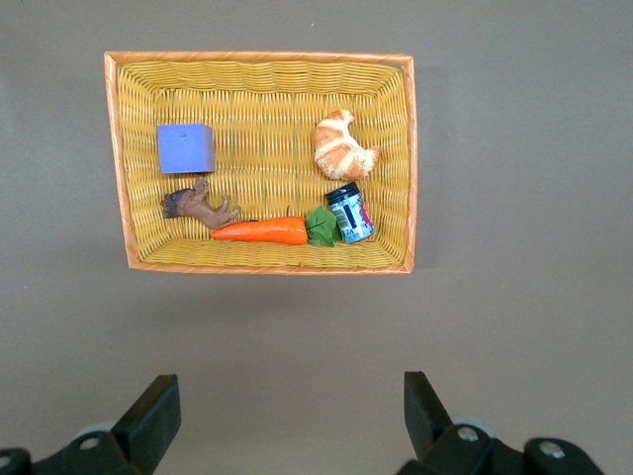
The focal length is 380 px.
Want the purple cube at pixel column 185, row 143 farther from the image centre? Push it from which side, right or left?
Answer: right
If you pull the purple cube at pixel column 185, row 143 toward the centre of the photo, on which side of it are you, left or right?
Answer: right
